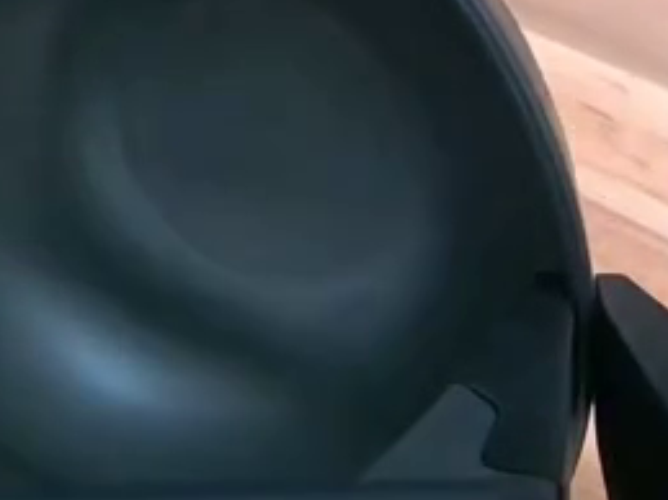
[request] Is the spot at (648, 470) farther from the camera than the spot at (315, 287), or is it the other way around? Answer in a sentence.
[reply] The spot at (315, 287) is the more distant one.
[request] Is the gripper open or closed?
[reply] It's unclear, because the gripper's jaws can't be made out well enough to tell.
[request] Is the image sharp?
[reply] No, it is soft and blurry, especially across the dark area.
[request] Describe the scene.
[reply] A large, dark, smooth surface with a curved rim and a rounded hollow fills most of the view. A light wood-grain surface shows along the right side. A black angular piece sticks in at the lower right edge, and a notched dark shape sits near the bottom.
